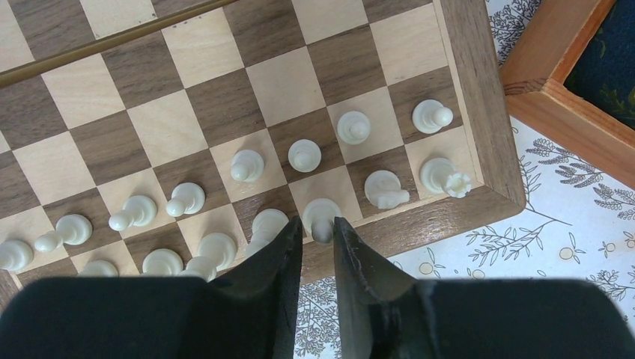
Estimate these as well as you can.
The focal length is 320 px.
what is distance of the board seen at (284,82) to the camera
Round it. 15 cm.
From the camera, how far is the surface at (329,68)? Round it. 15 cm, roughly.
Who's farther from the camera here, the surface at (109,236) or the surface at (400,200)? The surface at (109,236).
